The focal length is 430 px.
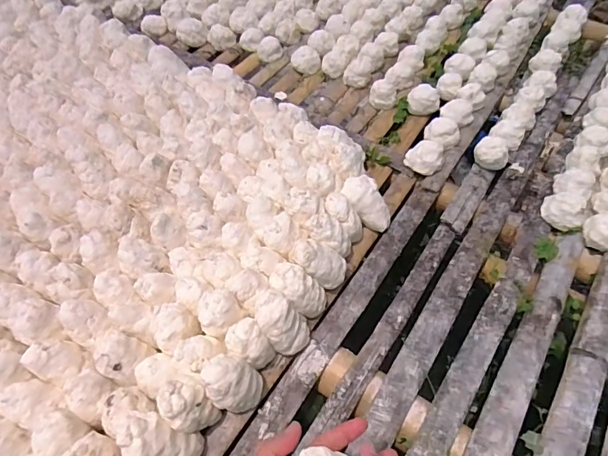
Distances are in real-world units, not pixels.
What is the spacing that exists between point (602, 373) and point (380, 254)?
0.394 metres

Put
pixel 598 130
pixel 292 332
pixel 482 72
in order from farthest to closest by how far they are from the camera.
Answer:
pixel 482 72
pixel 598 130
pixel 292 332

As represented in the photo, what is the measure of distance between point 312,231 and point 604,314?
1.653 ft

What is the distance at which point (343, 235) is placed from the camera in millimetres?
760

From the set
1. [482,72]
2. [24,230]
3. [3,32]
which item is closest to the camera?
[24,230]

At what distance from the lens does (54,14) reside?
47.85 inches

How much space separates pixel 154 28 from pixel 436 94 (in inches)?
32.00

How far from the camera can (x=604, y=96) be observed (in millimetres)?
962

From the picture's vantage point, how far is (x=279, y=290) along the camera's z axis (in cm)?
67.8

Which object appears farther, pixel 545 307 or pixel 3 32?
pixel 3 32

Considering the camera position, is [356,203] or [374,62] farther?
[374,62]

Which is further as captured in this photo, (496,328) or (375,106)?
(375,106)

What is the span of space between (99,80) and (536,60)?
107.6cm

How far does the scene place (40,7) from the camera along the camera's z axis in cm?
123.9

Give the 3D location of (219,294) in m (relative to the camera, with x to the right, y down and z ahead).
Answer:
(-0.128, 0.101, 0.659)

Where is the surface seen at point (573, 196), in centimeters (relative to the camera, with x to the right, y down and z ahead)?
(50.9, -6.0, 79.9)

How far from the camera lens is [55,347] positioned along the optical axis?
24.96 inches

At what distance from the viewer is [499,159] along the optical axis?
88.1 cm

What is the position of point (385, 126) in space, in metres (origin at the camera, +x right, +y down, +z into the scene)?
(0.192, -0.239, 1.007)

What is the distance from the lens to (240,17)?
122.5 centimetres

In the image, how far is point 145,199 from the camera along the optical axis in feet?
2.561

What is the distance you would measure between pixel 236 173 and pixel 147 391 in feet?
1.396

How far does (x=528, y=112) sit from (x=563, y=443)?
675 mm
